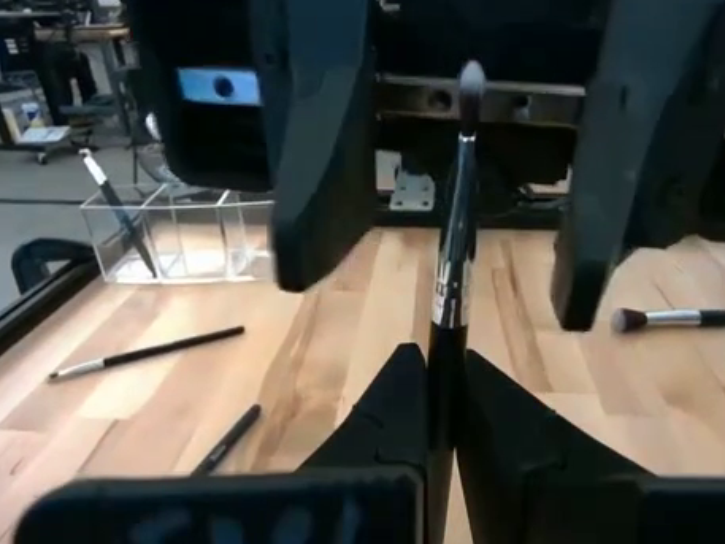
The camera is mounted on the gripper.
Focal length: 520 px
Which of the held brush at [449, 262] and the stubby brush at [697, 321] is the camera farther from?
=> Looks like the stubby brush.
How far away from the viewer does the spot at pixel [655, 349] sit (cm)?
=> It's 37.7cm away.
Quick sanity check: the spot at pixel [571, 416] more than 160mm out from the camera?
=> Yep.
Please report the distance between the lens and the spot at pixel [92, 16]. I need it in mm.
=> Roughly 3889mm from the viewpoint.
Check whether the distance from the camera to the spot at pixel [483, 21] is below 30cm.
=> Yep.
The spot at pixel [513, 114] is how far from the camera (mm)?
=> Close to 126mm.
